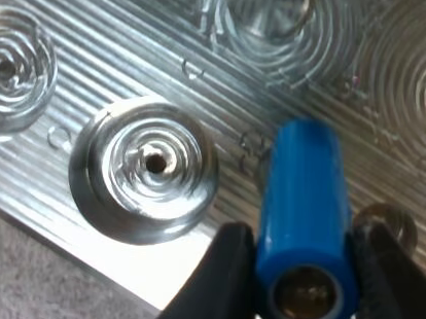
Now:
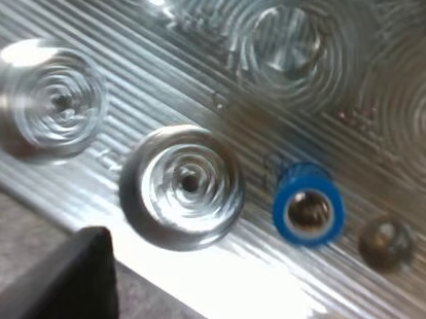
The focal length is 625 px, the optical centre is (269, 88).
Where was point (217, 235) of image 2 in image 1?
[187, 222]
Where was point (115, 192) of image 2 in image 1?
[65, 176]
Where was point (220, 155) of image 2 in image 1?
[191, 132]
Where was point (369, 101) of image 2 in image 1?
[364, 71]
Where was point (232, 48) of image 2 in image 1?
[204, 9]
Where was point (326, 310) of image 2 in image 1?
hidden
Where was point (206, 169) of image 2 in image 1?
[175, 147]
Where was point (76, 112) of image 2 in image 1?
[23, 80]
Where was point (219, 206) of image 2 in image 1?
[190, 190]
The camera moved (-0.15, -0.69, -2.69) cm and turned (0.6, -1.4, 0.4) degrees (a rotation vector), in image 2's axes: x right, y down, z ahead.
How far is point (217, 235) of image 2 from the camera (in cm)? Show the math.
Same point in image 1: (187, 222)
Lens distortion: small
Corrected for the turn = (187, 222) rotated by (-0.6, 1.4, -0.4) degrees = (203, 229)
Parallax in x = 203 − 217 = -14 px
Pixels from centre = 203 − 269 = -66 px
Depth = (focal length × move right − pixels from centre × move ahead) / parallax = (625 × (-0.15) − (-66) × (-2.69)) / (-14) = (-93.75 − 177.54) / (-14) = -271.29 / (-14) = 19.4 cm
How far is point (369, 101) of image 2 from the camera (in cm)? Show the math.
Same point in image 1: (364, 71)
Lens distortion: small
Corrected for the turn = (364, 71) rotated by (-0.6, 1.4, -0.4) degrees = (380, 77)
Parallax in y = 77 − 101 = -24 px
Pixels from centre = 77 − 88 = -11 px
Depth = (focal length × move down − pixels from centre × move ahead) / parallax = (625 × (-0.69) − (-11) × (-2.69)) / (-24) = (-431.25 − 29.59) / (-24) = -460.84 / (-24) = 19.2 cm
